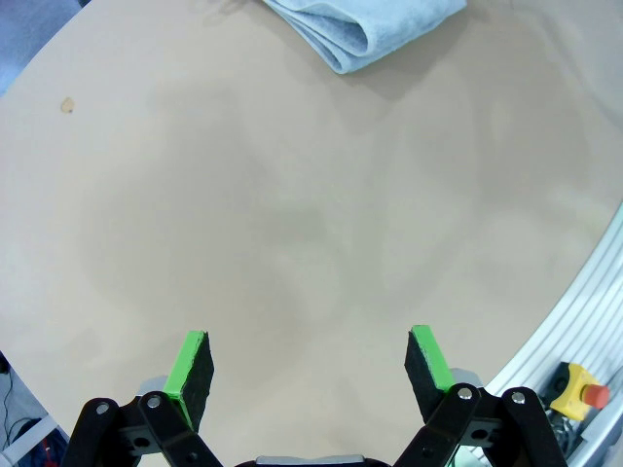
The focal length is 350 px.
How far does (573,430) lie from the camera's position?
46.8 cm

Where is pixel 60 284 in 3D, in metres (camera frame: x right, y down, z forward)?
(-0.241, 0.044, 0.280)

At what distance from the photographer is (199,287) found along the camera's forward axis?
28.9cm

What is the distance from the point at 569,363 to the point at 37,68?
841 millimetres

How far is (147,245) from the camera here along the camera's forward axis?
28.6cm

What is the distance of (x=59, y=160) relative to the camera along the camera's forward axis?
27.8 cm

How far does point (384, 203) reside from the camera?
0.30 m

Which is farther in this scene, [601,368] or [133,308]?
[601,368]

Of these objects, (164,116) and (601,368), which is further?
(601,368)

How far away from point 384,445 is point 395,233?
207 mm

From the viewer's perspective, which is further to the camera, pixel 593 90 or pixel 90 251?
pixel 593 90

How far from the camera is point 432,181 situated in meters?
0.30

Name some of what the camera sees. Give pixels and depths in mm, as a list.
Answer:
- red button [598,396]: 365 mm
- towel [365,27]: 262 mm

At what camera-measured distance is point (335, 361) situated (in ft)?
0.98

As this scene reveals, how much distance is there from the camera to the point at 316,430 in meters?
0.30

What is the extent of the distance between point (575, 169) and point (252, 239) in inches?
14.04

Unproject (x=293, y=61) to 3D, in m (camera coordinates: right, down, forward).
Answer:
(-0.016, -0.160, 0.293)

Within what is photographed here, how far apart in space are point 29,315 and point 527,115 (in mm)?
561
